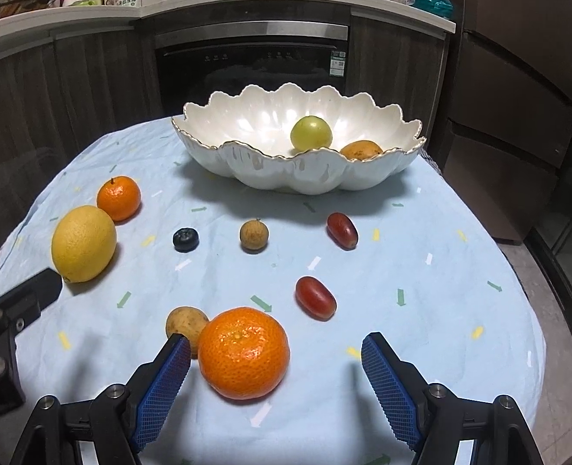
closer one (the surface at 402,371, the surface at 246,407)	surface at 402,371
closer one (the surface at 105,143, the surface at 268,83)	surface at 105,143
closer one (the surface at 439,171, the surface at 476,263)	surface at 476,263
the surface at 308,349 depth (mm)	138
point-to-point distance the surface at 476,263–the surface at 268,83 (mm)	764
